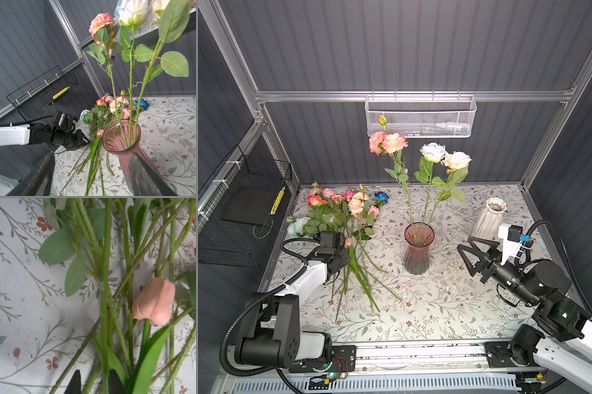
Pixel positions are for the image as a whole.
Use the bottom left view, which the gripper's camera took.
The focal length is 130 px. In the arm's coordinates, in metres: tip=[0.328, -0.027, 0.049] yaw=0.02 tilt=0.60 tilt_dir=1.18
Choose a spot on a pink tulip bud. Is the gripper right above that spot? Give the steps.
Pink tulip bud: at (154, 299)
Going straight down, the gripper lands at: (84, 361)
Offset right in the picture ≈ 0.050 m
Offset up in the picture ≈ 0.056 m
Picture right, in the arm's axes = (cos(yaw), sin(yaw)) = (cos(0.02), sin(0.02)) = (1.000, 0.020)
Picture up, in the arm's axes = (-sin(yaw), cos(yaw)) = (-0.020, 1.000)
Move = offset right · picture right + offset up · picture up = 0.050 · (1.000, 0.020) + 0.056 · (-0.020, 1.000) = (0.049, 0.057) m
New position = tip + move = (0.328, -0.027) + (0.049, 0.057) = (0.377, 0.030) m
Length of the move = √(0.049² + 0.057²) = 0.075 m
Lined up (within 0.02 m)? 0.075 ≥ 0.02, so no
